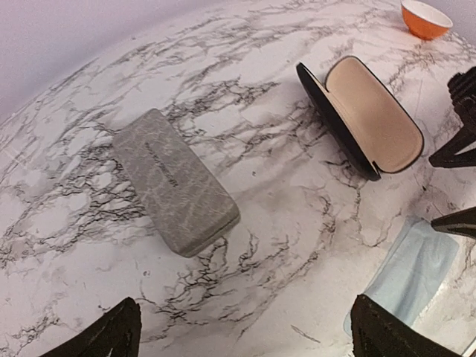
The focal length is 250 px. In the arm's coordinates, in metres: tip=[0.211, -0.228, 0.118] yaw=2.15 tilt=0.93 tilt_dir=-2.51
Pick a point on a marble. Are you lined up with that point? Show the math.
Marble: pixel (271, 290)
Where the gripper would land if lowered vertically: (256, 311)
Error right in the image: about 0.014 m
Error up in the image: about 0.017 m
Image right, in the arm's axes = (cos(yaw), sin(yaw)) = (cos(2.15), sin(2.15)) = (-0.547, 0.837)
Image up, in the arm's axes = (-sin(yaw), cos(yaw)) = (-0.837, -0.547)
Move = error right * image right + error up * image up = 0.014 * (-0.547, 0.837) + 0.017 * (-0.837, -0.547) = (-0.022, 0.002) m
New position = tip + move = (0.211, -0.228) + (-0.022, 0.002) = (0.189, -0.226) m
Distance to move = sqrt((-0.022)^2 + 0.002^2) = 0.022 m
Lined up (within 0.02 m)? 0.022 >= 0.02, so no
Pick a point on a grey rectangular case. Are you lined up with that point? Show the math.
Grey rectangular case: pixel (190, 208)
Where the gripper would land if lowered vertically: (256, 311)
Error right in the image: about -0.049 m
Error up in the image: about 0.081 m
Image right, in the arm's axes = (cos(yaw), sin(yaw)) = (cos(2.15), sin(2.15)) = (-0.547, 0.837)
Image up, in the arm's axes = (-sin(yaw), cos(yaw)) = (-0.837, -0.547)
Move = error right * image right + error up * image up = -0.049 * (-0.547, 0.837) + 0.081 * (-0.837, -0.547) = (-0.041, -0.085) m
New position = tip + move = (0.211, -0.228) + (-0.041, -0.085) = (0.170, -0.313) m
Distance to move = sqrt((-0.041)^2 + (-0.085)^2) = 0.094 m
Lined up (within 0.02 m)? 0.094 >= 0.02, so no
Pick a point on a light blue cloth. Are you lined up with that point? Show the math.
Light blue cloth: pixel (407, 280)
Where the gripper would land if lowered vertically: (256, 311)
Error right in the image: about 0.139 m
Error up in the image: about 0.010 m
Image right, in the arm's axes = (cos(yaw), sin(yaw)) = (cos(2.15), sin(2.15)) = (-0.547, 0.837)
Image up, in the arm's axes = (-sin(yaw), cos(yaw)) = (-0.837, -0.547)
Move = error right * image right + error up * image up = 0.139 * (-0.547, 0.837) + 0.010 * (-0.837, -0.547) = (-0.084, 0.111) m
New position = tip + move = (0.211, -0.228) + (-0.084, 0.111) = (0.127, -0.117) m
Distance to move = sqrt((-0.084)^2 + 0.111^2) = 0.139 m
Lined up (within 0.02 m)? 0.139 >= 0.02, so no
